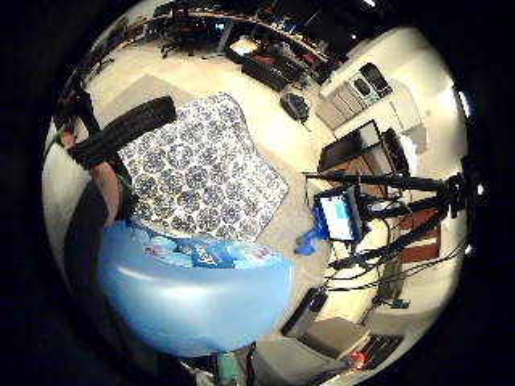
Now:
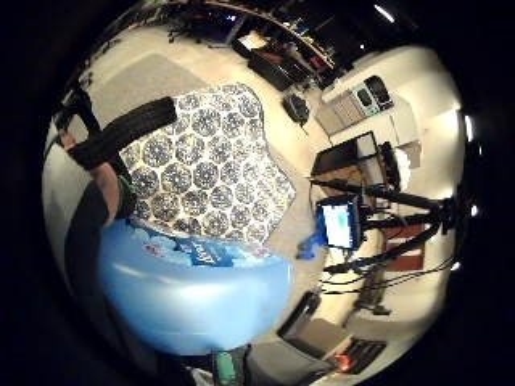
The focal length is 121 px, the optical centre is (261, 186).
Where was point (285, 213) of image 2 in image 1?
[278, 207]
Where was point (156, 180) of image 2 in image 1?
[155, 184]
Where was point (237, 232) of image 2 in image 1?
[229, 227]
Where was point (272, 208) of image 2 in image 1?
[264, 203]
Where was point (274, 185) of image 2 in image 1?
[264, 182]
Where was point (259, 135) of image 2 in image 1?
[244, 137]
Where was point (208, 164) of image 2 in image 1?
[198, 168]
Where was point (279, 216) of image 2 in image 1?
[271, 211]
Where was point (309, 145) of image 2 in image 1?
[313, 142]
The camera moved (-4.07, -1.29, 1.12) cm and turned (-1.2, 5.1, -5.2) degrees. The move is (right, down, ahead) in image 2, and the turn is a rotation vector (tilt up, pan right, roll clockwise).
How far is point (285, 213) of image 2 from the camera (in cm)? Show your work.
In image 1: (278, 207)
Lens distortion: small
Corrected for the turn = (278, 207) rotated by (1.2, -5.1, 5.2) degrees = (265, 205)
Parallax in x = 265 - 285 = -20 px
Pixels from centre = 265 - 261 = 4 px
Depth = (focal length · move right - pixels from centre · move ahead) / parallax = (121 · (-4.07) - 4 · 1.12) / (-20) = (-492.47 - 4.48) / (-20) = -496.95 / (-20) = 24.8 cm
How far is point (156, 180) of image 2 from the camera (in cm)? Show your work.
In image 1: (155, 184)
Lens distortion: too large to triangulate
Depth ≈ 11.1 cm
